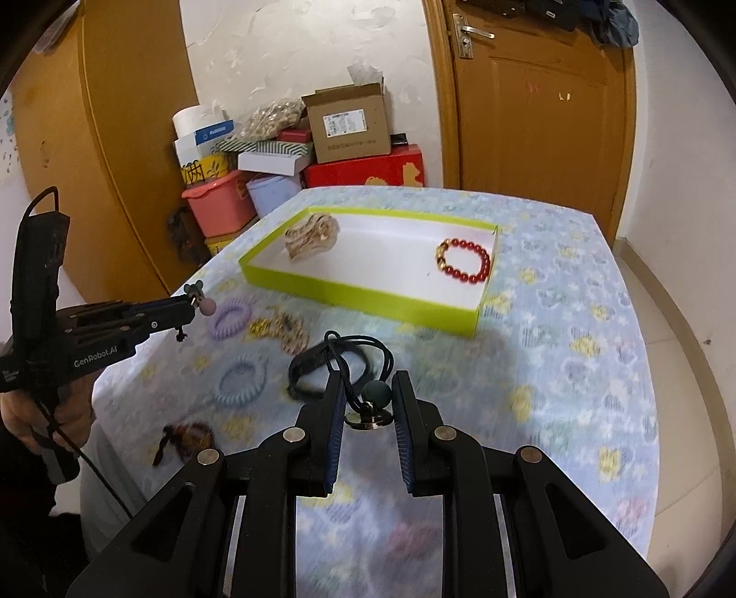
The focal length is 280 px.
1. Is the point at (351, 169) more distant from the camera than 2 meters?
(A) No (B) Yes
A
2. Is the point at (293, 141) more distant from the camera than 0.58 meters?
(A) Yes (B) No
A
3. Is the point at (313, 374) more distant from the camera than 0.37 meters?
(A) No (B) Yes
A
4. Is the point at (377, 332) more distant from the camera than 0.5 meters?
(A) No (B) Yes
A
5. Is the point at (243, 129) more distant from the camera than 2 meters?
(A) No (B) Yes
A
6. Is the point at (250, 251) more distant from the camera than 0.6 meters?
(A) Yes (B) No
B
